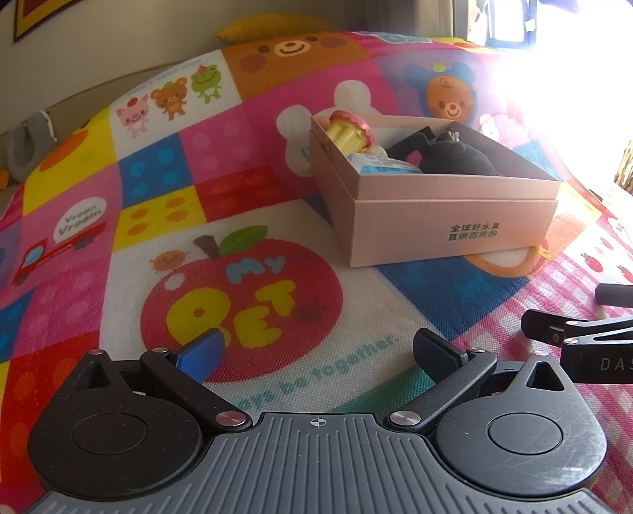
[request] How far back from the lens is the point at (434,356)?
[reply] The point at (434,356) appears at a camera distance of 11.3 centimetres.
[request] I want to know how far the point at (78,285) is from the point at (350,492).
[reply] The Euclidean distance from the point at (78,285) to the point at (350,492) measures 25.1 centimetres.
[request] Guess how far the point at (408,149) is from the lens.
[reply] The distance between the lens and the point at (408,149) is 28.6 centimetres.
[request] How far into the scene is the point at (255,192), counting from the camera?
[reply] In this image, the depth of the point at (255,192) is roughly 30.3 centimetres.
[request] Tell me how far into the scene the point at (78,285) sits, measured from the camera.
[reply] The point at (78,285) is at a depth of 18.5 centimetres.
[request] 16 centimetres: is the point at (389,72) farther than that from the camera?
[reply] yes
